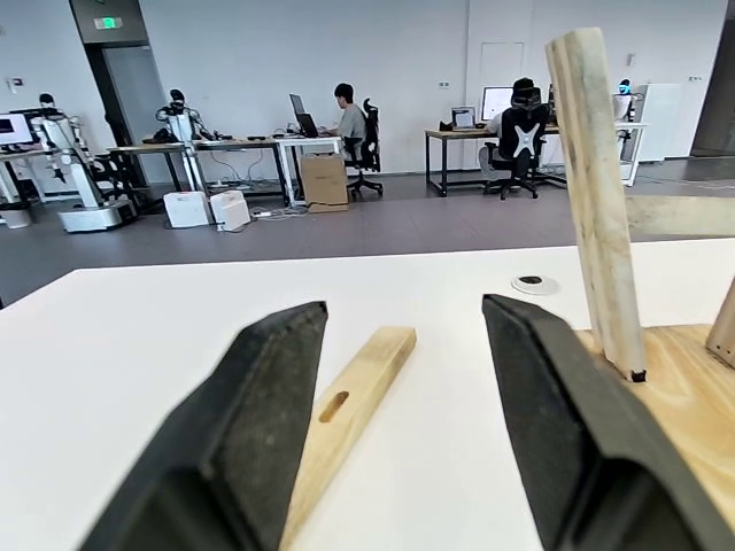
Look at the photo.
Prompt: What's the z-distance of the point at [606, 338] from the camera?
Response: 26.6 cm

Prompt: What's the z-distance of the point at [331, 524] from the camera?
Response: 19.2 cm

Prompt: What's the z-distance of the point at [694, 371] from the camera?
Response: 26.2 cm

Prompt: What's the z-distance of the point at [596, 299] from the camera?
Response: 26.0 cm

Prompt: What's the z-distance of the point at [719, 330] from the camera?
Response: 27.2 cm

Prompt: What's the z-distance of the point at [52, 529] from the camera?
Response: 19.2 cm

